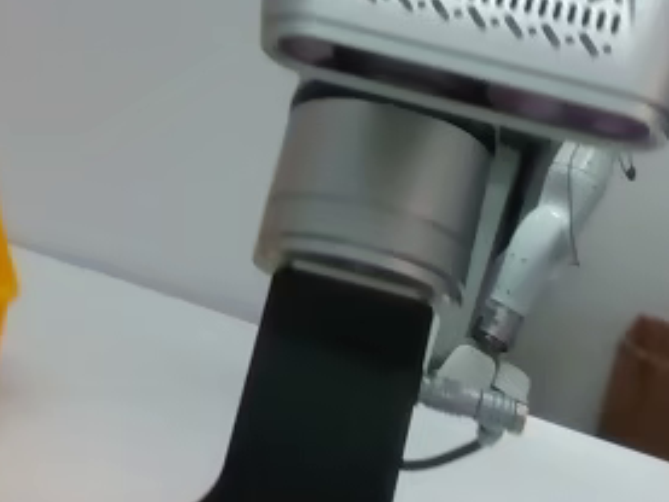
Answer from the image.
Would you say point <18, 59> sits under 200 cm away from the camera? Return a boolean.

true

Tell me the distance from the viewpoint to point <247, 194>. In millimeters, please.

approx. 901 mm

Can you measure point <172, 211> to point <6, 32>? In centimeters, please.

approx. 15.4 cm

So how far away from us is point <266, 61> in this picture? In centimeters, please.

approx. 88.4 cm

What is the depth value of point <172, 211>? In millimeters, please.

approx. 910 mm

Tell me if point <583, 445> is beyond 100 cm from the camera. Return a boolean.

false

